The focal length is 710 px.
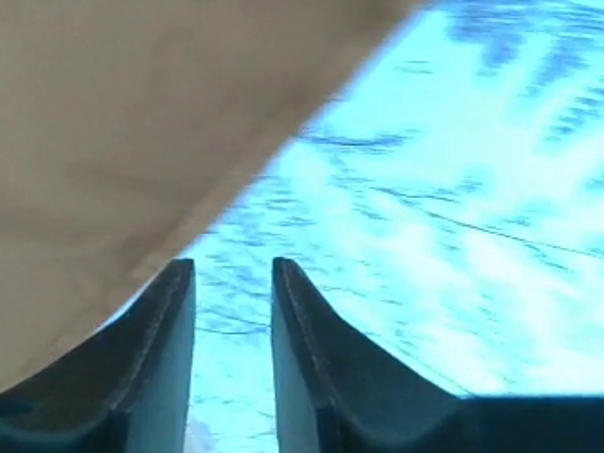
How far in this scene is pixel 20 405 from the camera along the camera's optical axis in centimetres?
7.3

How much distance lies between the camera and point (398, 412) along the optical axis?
0.074m

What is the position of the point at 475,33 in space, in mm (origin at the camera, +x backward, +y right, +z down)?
(-195, 47, -53)

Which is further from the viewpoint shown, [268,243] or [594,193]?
[268,243]

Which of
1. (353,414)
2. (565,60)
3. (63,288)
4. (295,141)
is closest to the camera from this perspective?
(353,414)

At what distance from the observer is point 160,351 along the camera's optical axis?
99mm

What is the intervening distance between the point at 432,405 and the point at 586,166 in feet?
0.487

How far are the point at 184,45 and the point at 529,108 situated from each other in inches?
3.99

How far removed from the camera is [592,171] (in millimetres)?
205

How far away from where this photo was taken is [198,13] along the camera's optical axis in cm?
20.4

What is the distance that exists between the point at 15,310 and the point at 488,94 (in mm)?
185

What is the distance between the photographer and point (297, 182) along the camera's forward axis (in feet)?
0.728

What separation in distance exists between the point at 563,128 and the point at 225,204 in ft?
0.338

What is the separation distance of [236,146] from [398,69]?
5.5 cm

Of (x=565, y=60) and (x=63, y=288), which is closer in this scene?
(x=565, y=60)

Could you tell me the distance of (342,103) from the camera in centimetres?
20.9

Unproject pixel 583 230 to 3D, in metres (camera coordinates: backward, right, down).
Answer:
(-0.213, 0.081, 0.001)

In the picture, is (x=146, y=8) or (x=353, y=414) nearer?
(x=353, y=414)

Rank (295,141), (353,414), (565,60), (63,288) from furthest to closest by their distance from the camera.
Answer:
(63,288), (295,141), (565,60), (353,414)

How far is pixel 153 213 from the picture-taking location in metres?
0.234

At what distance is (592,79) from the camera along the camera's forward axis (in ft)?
0.641

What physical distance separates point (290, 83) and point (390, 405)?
0.479 feet

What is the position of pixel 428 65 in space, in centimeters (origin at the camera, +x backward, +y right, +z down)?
(-20.0, 3.5, -4.5)
